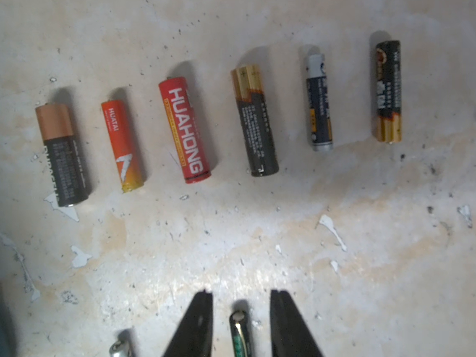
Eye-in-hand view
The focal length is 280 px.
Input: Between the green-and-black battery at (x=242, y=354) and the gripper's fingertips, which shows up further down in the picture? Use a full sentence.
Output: The green-and-black battery at (x=242, y=354) is further down in the picture.
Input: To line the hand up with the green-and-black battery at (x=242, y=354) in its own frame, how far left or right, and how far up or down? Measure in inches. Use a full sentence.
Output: In gripper coordinates, pointing the fingers straight at the green-and-black battery at (x=242, y=354) calls for a shift of 0.1 inches to the right and 2.6 inches down.
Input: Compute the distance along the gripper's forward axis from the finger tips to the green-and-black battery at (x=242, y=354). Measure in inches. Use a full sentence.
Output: To be level with the green-and-black battery at (x=242, y=354), the gripper must still advance 1.0 inches.
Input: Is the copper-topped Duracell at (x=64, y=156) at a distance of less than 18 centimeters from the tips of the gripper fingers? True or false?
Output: true
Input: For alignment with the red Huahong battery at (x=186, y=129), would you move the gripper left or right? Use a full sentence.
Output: With respect to the fingers, the red Huahong battery at (x=186, y=129) is located on the left.
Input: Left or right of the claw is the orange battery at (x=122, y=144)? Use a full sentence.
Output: To reach the orange battery at (x=122, y=144), the hand has to go left.
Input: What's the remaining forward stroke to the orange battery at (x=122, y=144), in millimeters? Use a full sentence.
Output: In the gripper's forward direction, the gap from the tips to the orange battery at (x=122, y=144) measures 63 millimeters.
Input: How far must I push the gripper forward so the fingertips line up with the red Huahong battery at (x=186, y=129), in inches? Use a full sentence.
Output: The forward distance from the fingertips along the gripper's pointing direction to the red Huahong battery at (x=186, y=129) is 2.4 inches.
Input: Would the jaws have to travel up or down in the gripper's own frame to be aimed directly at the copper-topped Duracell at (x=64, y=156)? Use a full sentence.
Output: In gripper coordinates, pointing straight at the copper-topped Duracell at (x=64, y=156) requires the gripper to move up.
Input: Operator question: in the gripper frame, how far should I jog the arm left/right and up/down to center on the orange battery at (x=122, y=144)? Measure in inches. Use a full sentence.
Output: The sideways and vertical offset from the gripper's axis to the orange battery at (x=122, y=144) is 2.3 inches to the left and 1.1 inches up.
